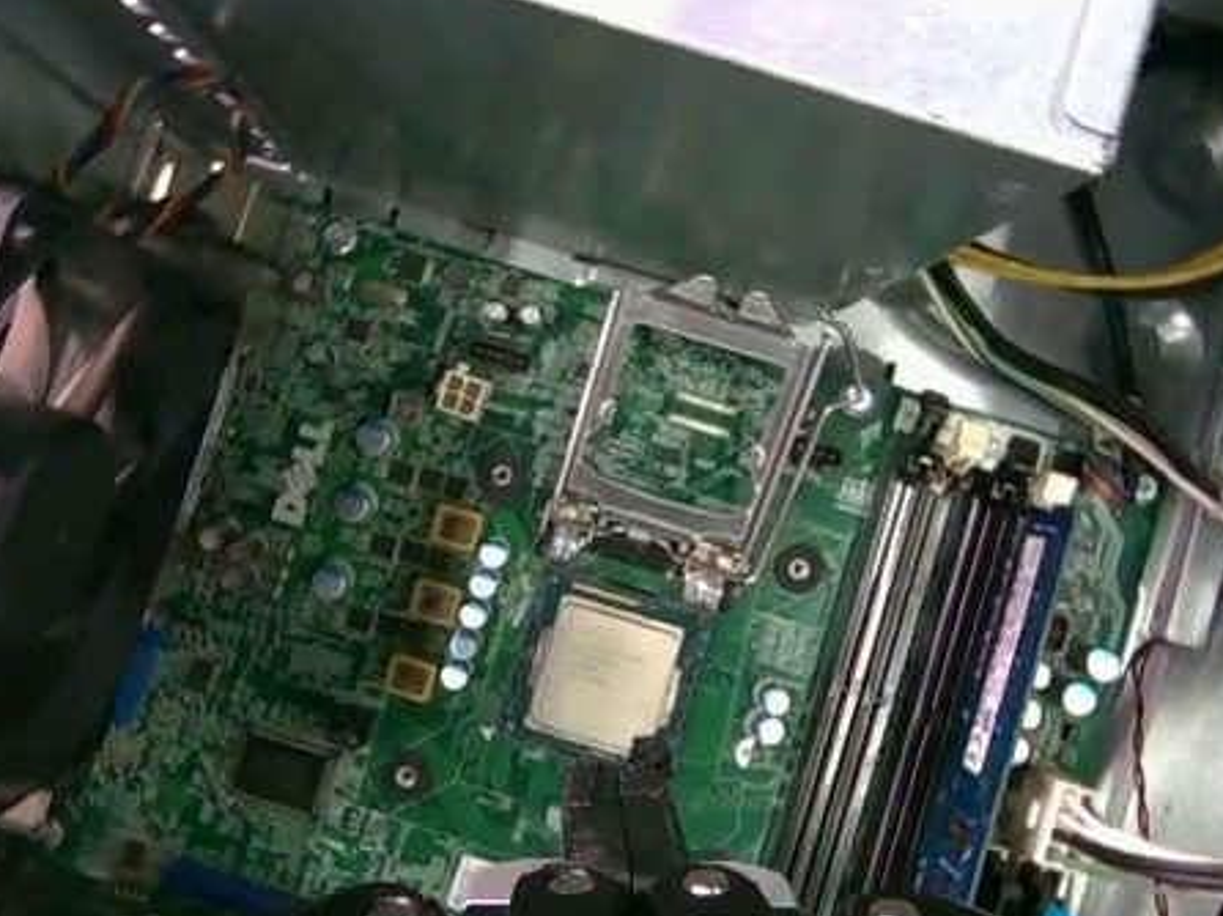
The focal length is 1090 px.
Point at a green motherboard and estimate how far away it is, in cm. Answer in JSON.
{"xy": [366, 536], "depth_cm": 26.3}
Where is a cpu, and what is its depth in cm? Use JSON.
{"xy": [601, 676], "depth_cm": 25.4}
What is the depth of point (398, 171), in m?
0.24
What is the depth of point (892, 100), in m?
0.13
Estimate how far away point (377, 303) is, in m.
0.27
